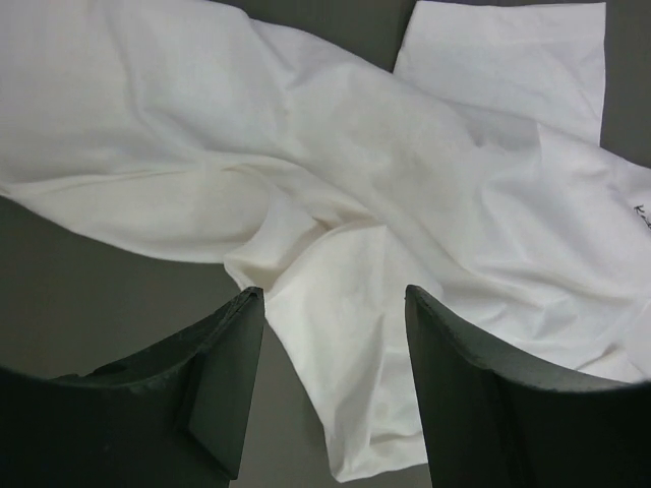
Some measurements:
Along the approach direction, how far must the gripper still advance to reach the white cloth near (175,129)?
approx. 131 millimeters

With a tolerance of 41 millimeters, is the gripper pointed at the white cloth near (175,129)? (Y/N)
N

